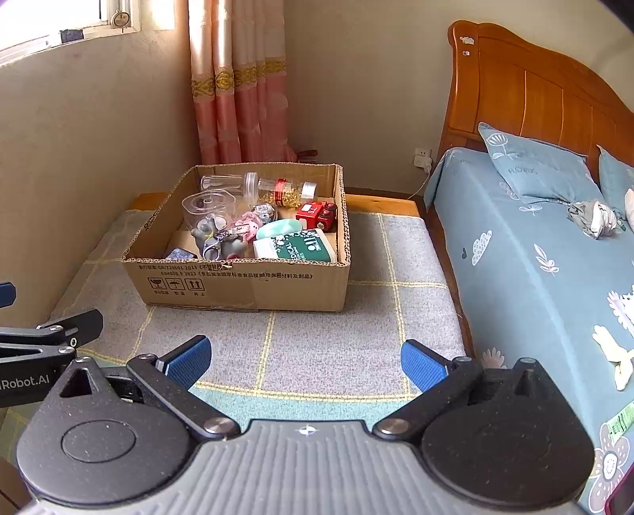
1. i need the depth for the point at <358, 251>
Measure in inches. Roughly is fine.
17 inches
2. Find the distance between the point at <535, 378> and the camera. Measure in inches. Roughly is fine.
3 inches
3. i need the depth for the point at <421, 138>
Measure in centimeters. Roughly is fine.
129 centimeters
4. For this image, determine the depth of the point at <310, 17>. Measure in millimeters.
939 millimeters
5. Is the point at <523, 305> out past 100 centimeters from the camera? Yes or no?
no
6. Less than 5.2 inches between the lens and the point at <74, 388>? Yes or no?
yes
